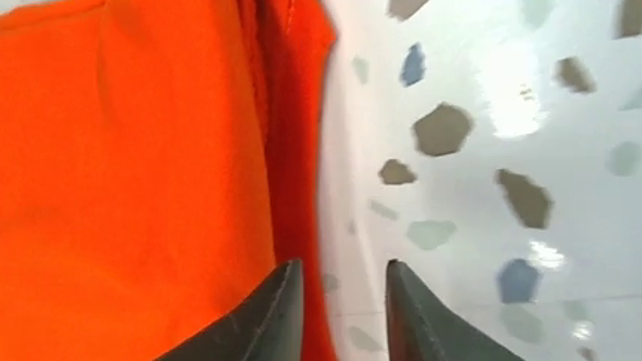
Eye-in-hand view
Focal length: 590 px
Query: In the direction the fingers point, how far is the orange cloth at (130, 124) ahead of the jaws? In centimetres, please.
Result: I'd say 6.6 cm.
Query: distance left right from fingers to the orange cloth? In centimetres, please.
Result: Roughly 7.3 cm left for the orange cloth.
